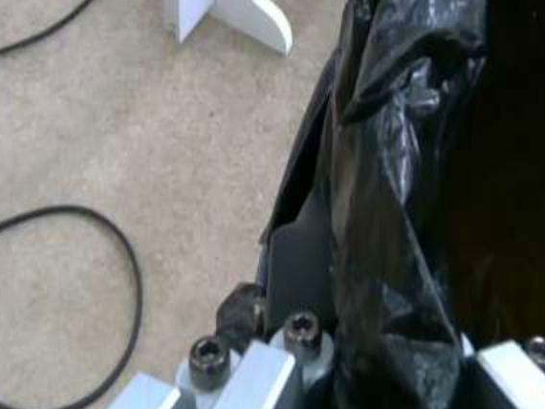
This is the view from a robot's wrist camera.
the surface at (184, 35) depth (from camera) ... 719 millimetres
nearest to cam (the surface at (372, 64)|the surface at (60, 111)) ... the surface at (372, 64)
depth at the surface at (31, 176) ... 599 millimetres
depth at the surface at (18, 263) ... 545 millimetres
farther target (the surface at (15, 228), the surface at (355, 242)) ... the surface at (15, 228)
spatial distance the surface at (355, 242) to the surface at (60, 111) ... 646 millimetres
